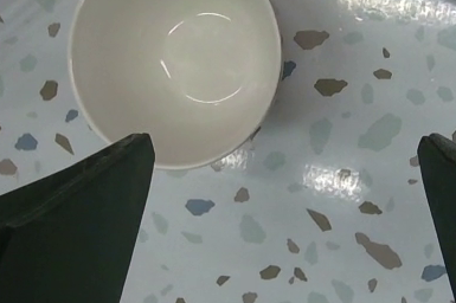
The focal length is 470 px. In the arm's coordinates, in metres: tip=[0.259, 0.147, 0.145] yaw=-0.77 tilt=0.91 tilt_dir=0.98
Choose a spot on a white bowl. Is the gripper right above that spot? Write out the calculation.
White bowl: pixel (174, 43)
Spot straight below the gripper: (336, 122)
Offset right in the picture ≈ -0.104 m
Offset up in the picture ≈ 0.050 m
Picture right, in the arm's axes = (cos(yaw), sin(yaw)) = (cos(-0.77), sin(-0.77)) = (0.718, -0.696)
Picture up, in the arm's axes = (-sin(yaw), cos(yaw)) = (0.696, 0.718)
Move = offset right * picture right + offset up * picture up = -0.104 * (0.718, -0.696) + 0.050 * (0.696, 0.718) = (-0.040, 0.108) m
New position = tip + move = (0.259, 0.147) + (-0.040, 0.108) = (0.219, 0.255) m
Distance to move = sqrt((-0.040)^2 + 0.108^2) = 0.115 m
Lined up (within 0.02 m)? 0.115 >= 0.02, so no
